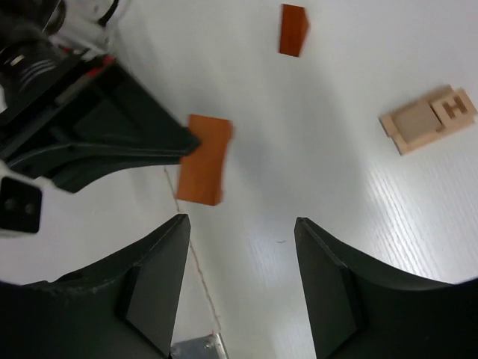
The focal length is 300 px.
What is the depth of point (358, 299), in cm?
6.7
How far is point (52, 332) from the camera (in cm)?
5.0
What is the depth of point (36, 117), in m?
0.192
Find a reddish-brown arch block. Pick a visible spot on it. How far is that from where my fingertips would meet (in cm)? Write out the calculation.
Where the fingertips would meet: at (238, 226), depth: about 14.9 cm
Reddish-brown arch block: at (294, 29), depth: about 35.3 cm
Forward = object depth - fingertip depth = 35.3 - 14.9 = 20.4 cm
Right of the fingertips: about 6.3 cm
Down from the fingertips: about -20.7 cm
Straight-line distance = sqrt(forward^2 + right^2 + down^2) = sqrt(20.4^2 + 6.3^2 + (-20.7)^2) = 29.7 cm
